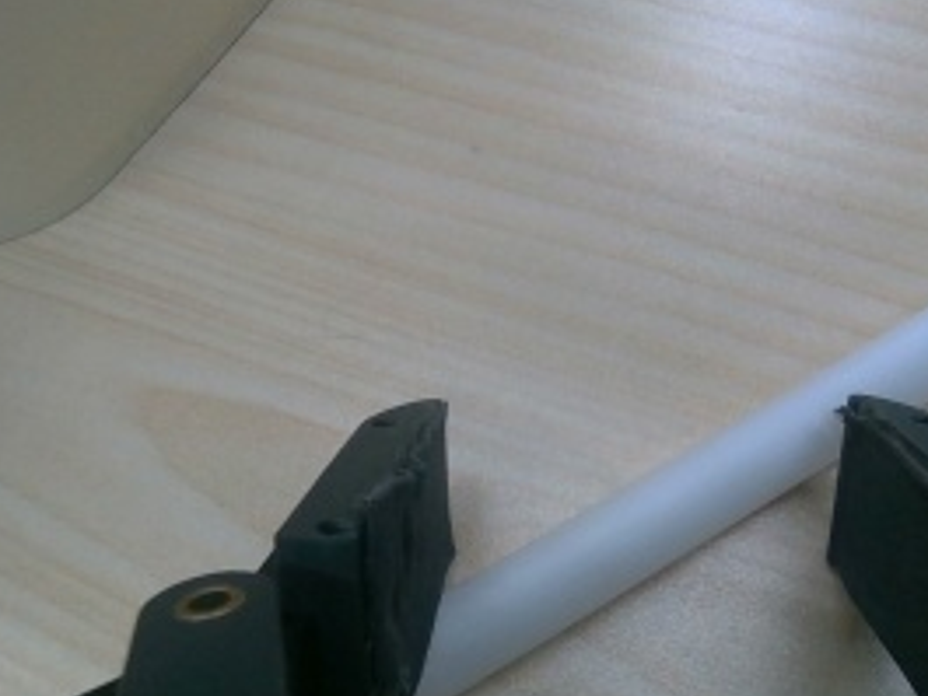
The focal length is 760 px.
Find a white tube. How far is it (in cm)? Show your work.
Pixel: (628, 536)
Opposite edges: (725, 430), (769, 501)
Span in the image = sqrt((769 - 725)^2 + (501 - 430)^2) = 84 px
True span: about 1.2 cm
Distance from the camera = focal length * true span / span in the image = 760 * 1.2 / 84 = 10.9 cm
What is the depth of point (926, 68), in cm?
14.8
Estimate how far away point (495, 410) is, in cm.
11.8
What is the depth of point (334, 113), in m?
0.144
